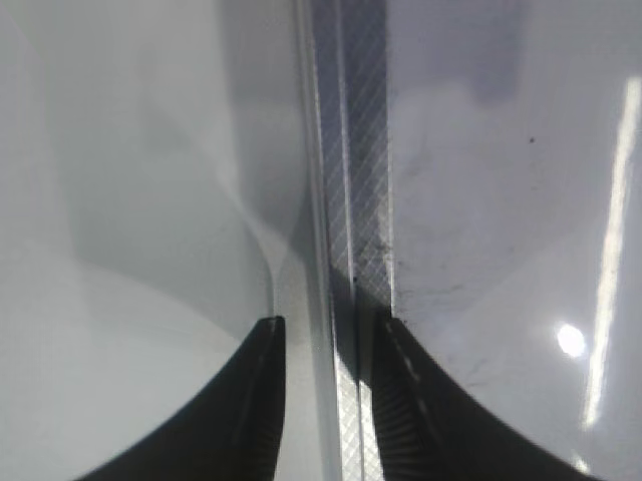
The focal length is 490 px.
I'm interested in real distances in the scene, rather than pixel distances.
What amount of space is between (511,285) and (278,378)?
6.3 centimetres

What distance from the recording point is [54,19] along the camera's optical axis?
3.67 inches

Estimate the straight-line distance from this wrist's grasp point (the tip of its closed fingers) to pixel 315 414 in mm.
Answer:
19

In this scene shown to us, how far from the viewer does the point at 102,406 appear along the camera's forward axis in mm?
120

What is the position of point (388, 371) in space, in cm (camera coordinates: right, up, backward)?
(1.3, -2.9, -9.8)

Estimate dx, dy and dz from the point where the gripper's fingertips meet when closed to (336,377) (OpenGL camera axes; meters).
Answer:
(0.001, -0.004, -0.006)

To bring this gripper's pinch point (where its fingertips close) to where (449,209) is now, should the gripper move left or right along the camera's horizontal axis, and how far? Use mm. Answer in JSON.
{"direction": "right", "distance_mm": 27}

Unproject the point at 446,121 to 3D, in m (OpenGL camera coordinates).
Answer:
(0.028, 0.022, -0.109)

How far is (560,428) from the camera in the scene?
0.472 ft

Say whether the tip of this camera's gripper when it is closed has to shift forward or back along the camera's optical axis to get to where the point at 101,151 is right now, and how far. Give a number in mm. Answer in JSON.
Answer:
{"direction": "back", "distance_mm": 18}

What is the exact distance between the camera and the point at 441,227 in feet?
0.382

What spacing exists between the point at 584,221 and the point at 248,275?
3.29 inches

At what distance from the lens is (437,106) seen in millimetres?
107

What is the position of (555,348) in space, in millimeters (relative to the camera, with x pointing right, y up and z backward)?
(63, -34, -134)

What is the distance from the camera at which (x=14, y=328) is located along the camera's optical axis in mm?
109

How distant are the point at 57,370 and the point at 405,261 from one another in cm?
8.4

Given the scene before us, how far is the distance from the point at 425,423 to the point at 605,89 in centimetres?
8.7

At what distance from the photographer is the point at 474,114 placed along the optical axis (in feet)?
0.359

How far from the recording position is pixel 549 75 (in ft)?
0.361

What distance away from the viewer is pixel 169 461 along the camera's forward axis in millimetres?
64
